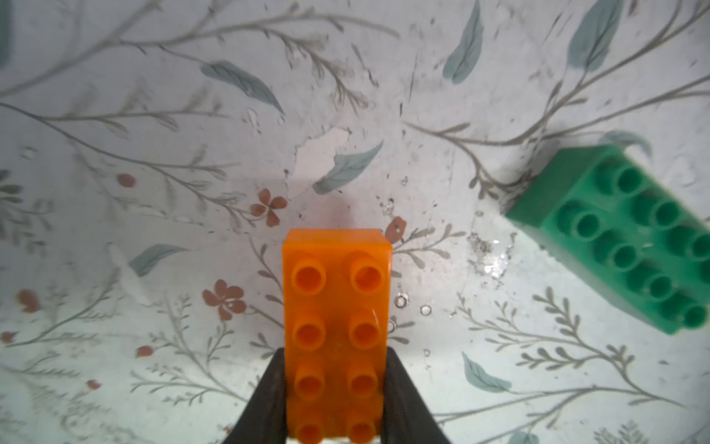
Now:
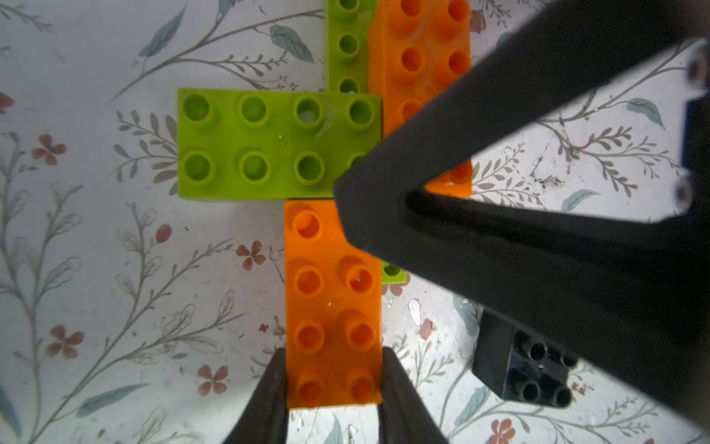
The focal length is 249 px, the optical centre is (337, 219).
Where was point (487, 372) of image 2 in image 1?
moved
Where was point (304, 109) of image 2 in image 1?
moved
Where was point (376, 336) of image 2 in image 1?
moved
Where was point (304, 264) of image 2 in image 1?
moved
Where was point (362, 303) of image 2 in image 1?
moved
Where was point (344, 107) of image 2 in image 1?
moved
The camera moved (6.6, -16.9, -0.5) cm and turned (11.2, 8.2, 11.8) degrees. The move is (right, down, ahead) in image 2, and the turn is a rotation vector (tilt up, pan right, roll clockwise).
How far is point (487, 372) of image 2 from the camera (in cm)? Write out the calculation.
Match in image 1: it moved, so can't triangulate
Depth ~ 11.3 cm
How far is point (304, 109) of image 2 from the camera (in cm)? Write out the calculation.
Match in image 1: it moved, so can't triangulate
Depth ~ 7.9 cm
